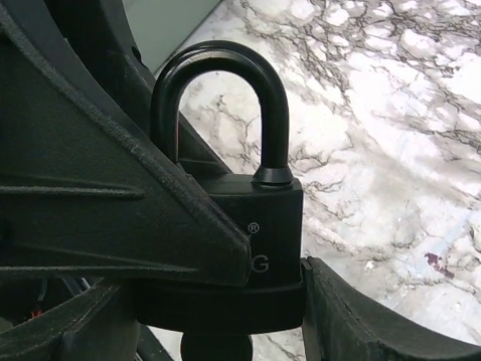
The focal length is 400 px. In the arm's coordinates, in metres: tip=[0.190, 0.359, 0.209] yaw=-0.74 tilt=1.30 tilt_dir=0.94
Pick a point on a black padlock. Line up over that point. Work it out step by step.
Black padlock: pixel (264, 201)
Where the gripper would land: (228, 268)
Gap right in the image ≈ 0.026 m
Gap up in the image ≈ 0.007 m
Image right, in the arm's axes = (cos(yaw), sin(yaw)) = (cos(-0.74), sin(-0.74)) = (0.738, -0.674)
Image up, in the arm's axes = (-sin(yaw), cos(yaw)) = (0.674, 0.738)
Move = gap right × image right + gap up × image up = 0.026 × (0.738, -0.674) + 0.007 × (0.674, 0.738) = (0.024, -0.012) m
New position = tip + move = (0.190, 0.359) + (0.024, -0.012) = (0.214, 0.347) m
Length of the move = √(0.024² + (-0.012)²) = 0.027 m
Lined up before the move (within 0.02 m)? 0.027 ≥ 0.02, so no
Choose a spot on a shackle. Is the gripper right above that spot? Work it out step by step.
Shackle: pixel (221, 55)
Where the gripper would land: (228, 268)
Gap right in the image ≈ 0.024 m
Gap up in the image ≈ 0.041 m
Image right, in the arm's axes = (cos(yaw), sin(yaw)) = (cos(-0.74), sin(-0.74)) = (0.738, -0.674)
Image up, in the arm's axes = (-sin(yaw), cos(yaw)) = (0.674, 0.738)
Move = gap right × image right + gap up × image up = 0.024 × (0.738, -0.674) + 0.041 × (0.674, 0.738) = (0.045, 0.014) m
New position = tip + move = (0.190, 0.359) + (0.045, 0.014) = (0.235, 0.373) m
Length of the move = √(0.045² + 0.014²) = 0.047 m
Lined up (within 0.02 m)? 0.047 ≥ 0.02, so no
